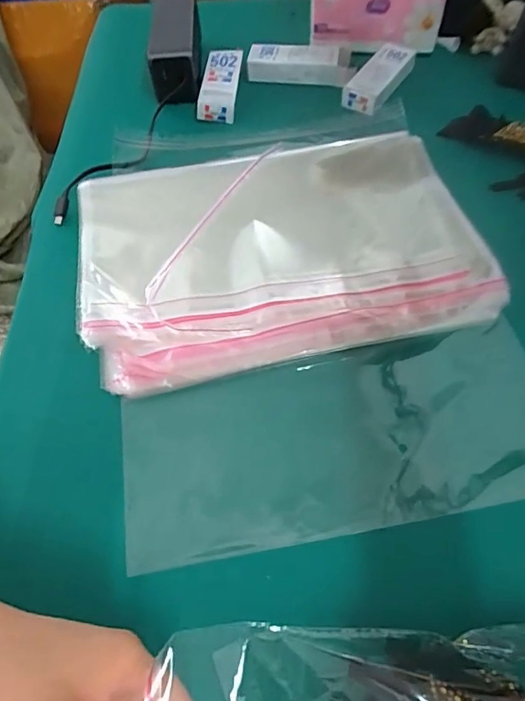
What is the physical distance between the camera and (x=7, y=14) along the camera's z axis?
138.5cm

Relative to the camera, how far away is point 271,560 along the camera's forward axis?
292mm

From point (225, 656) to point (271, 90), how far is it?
0.552m

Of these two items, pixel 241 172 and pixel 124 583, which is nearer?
pixel 124 583

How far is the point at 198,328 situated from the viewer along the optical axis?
35.9 cm

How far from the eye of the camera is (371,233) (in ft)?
1.291

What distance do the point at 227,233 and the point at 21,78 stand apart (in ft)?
4.771

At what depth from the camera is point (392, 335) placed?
14.23 inches

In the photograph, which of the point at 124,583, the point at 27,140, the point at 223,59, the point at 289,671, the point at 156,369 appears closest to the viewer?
the point at 289,671

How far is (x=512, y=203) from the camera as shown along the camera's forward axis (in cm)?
44.1

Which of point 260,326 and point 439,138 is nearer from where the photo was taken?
point 260,326

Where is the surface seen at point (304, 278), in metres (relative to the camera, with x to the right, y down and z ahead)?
(0.034, -0.057, 0.382)

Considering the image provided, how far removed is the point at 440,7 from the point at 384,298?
35.5cm

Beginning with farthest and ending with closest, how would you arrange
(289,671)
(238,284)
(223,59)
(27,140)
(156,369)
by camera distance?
1. (27,140)
2. (223,59)
3. (238,284)
4. (156,369)
5. (289,671)

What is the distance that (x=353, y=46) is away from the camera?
21.76 inches

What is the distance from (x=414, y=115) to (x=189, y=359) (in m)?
0.359

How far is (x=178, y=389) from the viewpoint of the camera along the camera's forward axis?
1.143 feet

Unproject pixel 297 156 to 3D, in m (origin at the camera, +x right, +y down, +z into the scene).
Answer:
(0.033, -0.185, 0.453)

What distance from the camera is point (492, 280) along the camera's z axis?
372mm

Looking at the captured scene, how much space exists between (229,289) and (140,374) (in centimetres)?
9.8

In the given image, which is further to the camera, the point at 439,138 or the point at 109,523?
the point at 439,138

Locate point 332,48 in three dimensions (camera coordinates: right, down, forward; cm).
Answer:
(7.7, -33.5, 52.9)

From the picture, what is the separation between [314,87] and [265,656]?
0.552 meters
